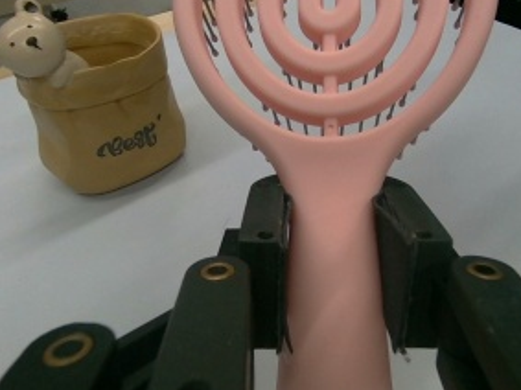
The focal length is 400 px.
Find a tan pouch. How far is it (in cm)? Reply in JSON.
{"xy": [109, 120], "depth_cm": 20.7}
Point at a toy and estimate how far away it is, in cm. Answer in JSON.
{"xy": [28, 50], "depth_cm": 16.7}
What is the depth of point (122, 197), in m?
0.237
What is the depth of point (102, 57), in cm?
24.4
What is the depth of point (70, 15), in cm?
192.4
